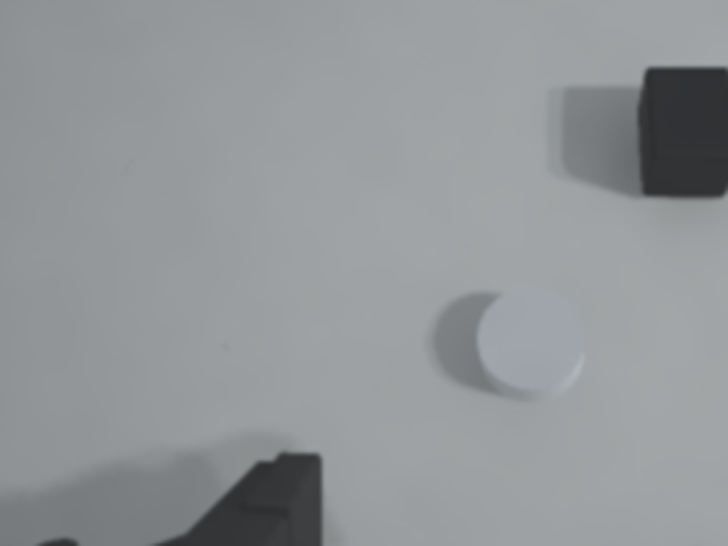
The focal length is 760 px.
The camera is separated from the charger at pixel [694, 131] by 21.1 cm.
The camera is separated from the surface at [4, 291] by 26.4 cm.
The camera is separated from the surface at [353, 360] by 22.8 cm.
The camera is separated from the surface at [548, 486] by 20.1 cm.
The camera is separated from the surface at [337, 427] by 22.1 cm.
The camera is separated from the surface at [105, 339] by 24.9 cm.
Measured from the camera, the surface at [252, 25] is 29.8 cm away.
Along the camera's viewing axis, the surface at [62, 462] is 23.4 cm out.
